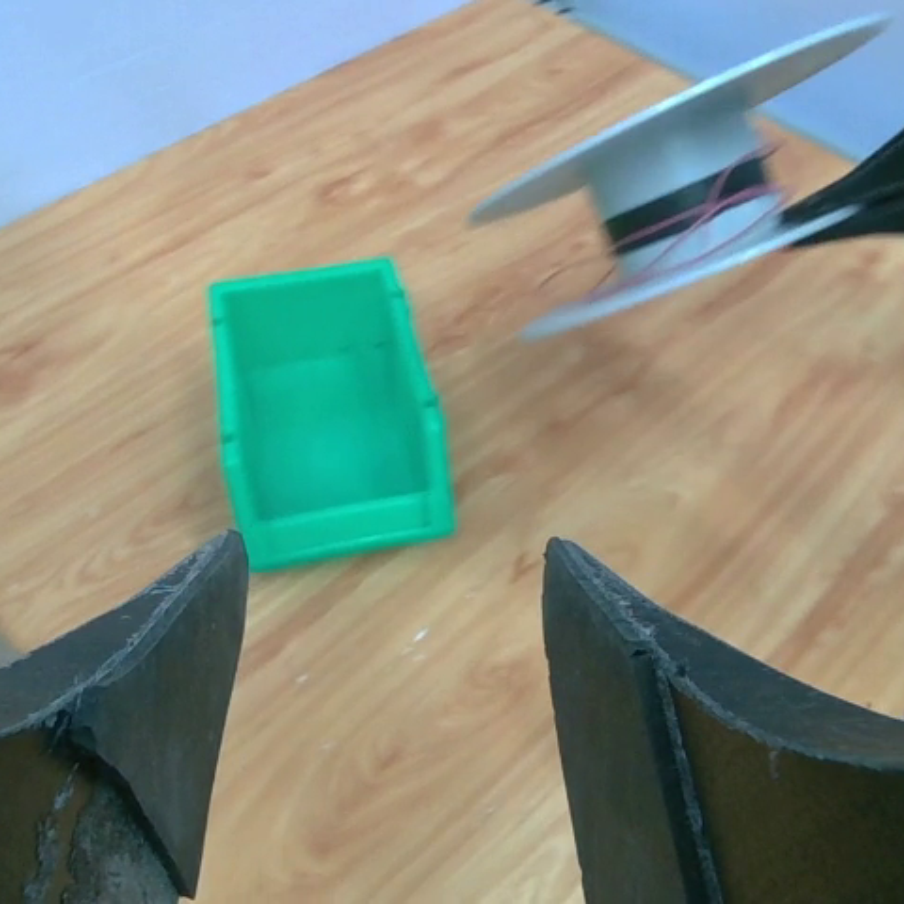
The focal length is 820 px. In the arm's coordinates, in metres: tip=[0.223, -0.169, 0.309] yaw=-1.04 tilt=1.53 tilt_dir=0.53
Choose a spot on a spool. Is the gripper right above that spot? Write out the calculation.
Spool: at (671, 170)
Going straight down, the gripper lands at: (416, 866)
Offset right in the picture: about 0.119 m
Offset up in the picture: about 0.243 m
Picture right, in the arm's axes = (cos(yaw), sin(yaw)) = (cos(-1.04), sin(-1.04)) = (0.506, -0.862)
Picture up, in the arm's axes = (-sin(yaw), cos(yaw)) = (0.862, 0.506)
Move = offset right * picture right + offset up * picture up = 0.119 * (0.506, -0.862) + 0.243 * (0.862, 0.506) = (0.270, 0.020) m
Target = tip + move = (0.223, -0.169) + (0.270, 0.020) = (0.493, -0.149) m
Distance to move = sqrt(0.270^2 + 0.020^2) = 0.271 m
Lined up (within 0.02 m)? 0.271 >= 0.02, so no
